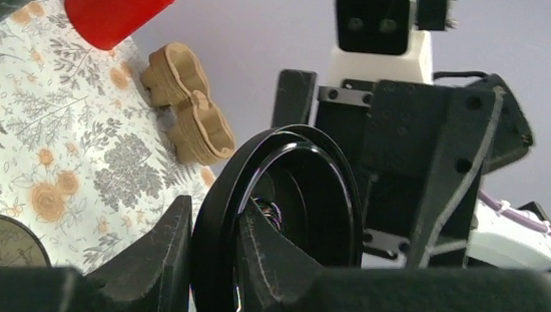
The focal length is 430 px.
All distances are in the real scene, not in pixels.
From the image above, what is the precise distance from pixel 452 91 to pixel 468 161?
0.037 m

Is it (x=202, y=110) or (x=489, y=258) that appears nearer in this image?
(x=489, y=258)

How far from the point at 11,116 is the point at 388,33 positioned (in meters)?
0.407

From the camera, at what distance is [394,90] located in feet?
0.801

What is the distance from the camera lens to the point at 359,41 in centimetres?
26.0

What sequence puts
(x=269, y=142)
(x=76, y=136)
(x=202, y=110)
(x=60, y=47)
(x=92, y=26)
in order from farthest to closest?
1. (x=202, y=110)
2. (x=92, y=26)
3. (x=60, y=47)
4. (x=76, y=136)
5. (x=269, y=142)

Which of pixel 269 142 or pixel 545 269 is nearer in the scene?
pixel 269 142

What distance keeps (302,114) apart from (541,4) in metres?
0.639

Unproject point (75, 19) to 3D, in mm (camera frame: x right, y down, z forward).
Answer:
(-303, -207, 615)

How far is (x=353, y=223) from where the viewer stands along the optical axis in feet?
0.626

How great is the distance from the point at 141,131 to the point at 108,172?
123 mm

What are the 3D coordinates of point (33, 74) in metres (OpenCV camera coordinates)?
(-0.302, -0.101, 0.502)

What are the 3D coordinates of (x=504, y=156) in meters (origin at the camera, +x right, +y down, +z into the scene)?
(0.149, 0.000, 0.302)

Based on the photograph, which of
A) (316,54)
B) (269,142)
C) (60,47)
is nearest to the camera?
(269,142)

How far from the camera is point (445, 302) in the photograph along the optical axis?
0.035 metres

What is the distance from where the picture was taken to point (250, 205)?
132 millimetres

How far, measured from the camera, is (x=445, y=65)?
76.0 cm

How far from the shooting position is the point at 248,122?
33.56 inches

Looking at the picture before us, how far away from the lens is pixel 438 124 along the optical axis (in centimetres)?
23.6

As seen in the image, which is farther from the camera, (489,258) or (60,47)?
(60,47)

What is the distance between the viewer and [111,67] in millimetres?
663

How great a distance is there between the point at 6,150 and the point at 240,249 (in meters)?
0.423

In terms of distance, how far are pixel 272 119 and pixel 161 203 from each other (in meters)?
0.425
